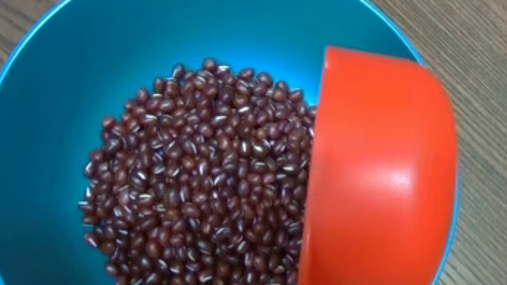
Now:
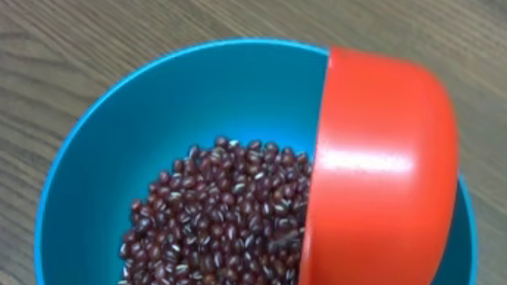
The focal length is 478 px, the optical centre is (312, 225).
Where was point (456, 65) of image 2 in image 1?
[498, 9]
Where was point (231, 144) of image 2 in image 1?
[220, 69]
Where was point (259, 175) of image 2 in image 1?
[244, 108]
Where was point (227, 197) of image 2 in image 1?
[205, 128]
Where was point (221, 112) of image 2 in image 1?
[210, 31]
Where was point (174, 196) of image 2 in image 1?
[149, 118]
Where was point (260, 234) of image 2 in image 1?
[233, 174]
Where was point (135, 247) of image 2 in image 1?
[102, 167]
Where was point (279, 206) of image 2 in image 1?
[259, 147]
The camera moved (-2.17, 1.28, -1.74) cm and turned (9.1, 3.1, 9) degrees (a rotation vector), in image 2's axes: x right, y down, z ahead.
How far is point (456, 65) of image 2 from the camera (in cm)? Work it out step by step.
Match in image 1: (498, 9)
Lens distortion: small
Corrected for the turn = (498, 9) rotated by (-9.1, -3.1, -9) degrees = (432, 76)
Disparity in x = 432 - 456 = -24 px
Pixels from centre = 432 - 312 = 120 px
Depth = (focal length * move right - pixels from centre * move ahead) / disparity = (478 * (-2.17) - 120 * (-1.74)) / (-24) = (-1037.26 - (-208.8)) / (-24) = -828.46 / (-24) = 34.5 cm
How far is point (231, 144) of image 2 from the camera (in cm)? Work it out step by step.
Match in image 1: (220, 69)
Lens distortion: small
Corrected for the turn = (220, 69) rotated by (-9.1, -3.1, -9) degrees = (180, 165)
Disparity in x = 180 - 231 = -51 px
Pixels from centre = 180 - 312 = -132 px
Depth = (focal length * move right - pixels from centre * move ahead) / disparity = (478 * (-2.17) - (-132) * (-1.74)) / (-51) = (-1037.26 - 229.68) / (-51) = -1266.94 / (-51) = 24.8 cm
